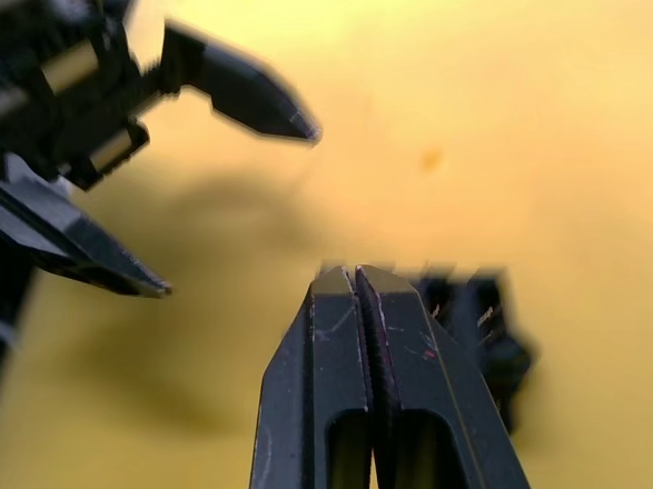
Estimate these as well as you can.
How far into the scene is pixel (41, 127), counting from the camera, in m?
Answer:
About 0.145 metres.
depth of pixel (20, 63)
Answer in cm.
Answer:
About 12.7 centimetres.
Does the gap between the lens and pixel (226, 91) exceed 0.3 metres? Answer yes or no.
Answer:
No.
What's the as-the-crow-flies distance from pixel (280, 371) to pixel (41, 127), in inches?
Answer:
About 5.3 inches.
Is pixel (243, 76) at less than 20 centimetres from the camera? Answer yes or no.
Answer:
Yes.
